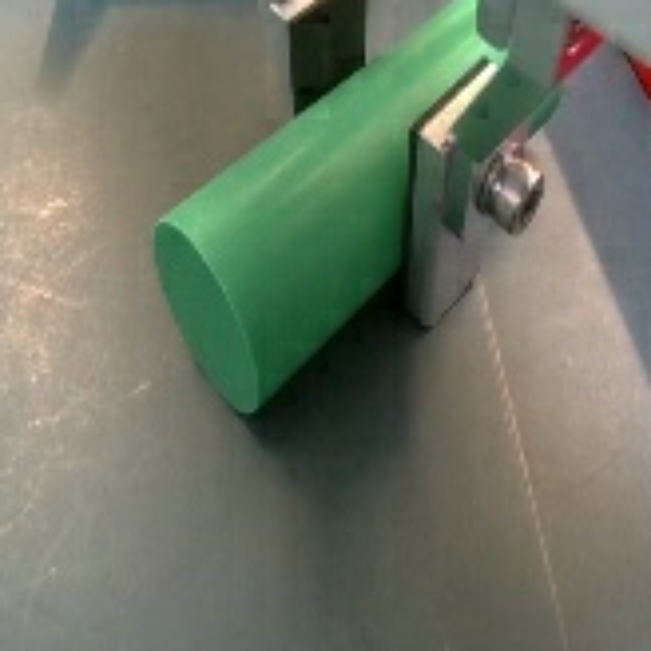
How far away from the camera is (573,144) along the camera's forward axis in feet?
0.56

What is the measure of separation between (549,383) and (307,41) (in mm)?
76

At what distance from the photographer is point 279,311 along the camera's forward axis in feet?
0.36

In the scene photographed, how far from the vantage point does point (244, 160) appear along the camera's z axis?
0.12 meters

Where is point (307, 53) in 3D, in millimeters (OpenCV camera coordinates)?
(-4, -44, 136)

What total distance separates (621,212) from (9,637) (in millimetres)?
153

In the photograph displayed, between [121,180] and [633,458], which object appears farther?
[121,180]

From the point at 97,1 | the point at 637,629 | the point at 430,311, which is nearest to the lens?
the point at 637,629

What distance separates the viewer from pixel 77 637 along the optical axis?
105 mm

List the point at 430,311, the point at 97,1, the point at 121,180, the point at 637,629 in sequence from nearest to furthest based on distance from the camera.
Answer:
1. the point at 637,629
2. the point at 430,311
3. the point at 121,180
4. the point at 97,1

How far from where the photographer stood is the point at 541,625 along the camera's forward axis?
0.11 m

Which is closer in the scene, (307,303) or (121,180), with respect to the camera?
(307,303)

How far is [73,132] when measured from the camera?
6.60 inches

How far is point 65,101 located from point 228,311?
3.84 inches

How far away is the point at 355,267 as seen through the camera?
120 mm

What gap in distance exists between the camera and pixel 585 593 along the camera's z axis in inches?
4.30

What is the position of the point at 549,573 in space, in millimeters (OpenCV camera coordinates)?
(41, 34, 111)

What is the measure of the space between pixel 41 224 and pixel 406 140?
89 millimetres

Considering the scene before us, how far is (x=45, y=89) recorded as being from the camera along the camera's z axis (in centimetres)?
17.7

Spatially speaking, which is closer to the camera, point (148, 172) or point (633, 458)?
point (633, 458)

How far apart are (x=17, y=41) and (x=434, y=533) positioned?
162 mm

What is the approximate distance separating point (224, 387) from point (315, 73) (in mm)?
57

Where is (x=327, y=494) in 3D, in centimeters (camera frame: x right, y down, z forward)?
(0.0, 2.4, 11.8)
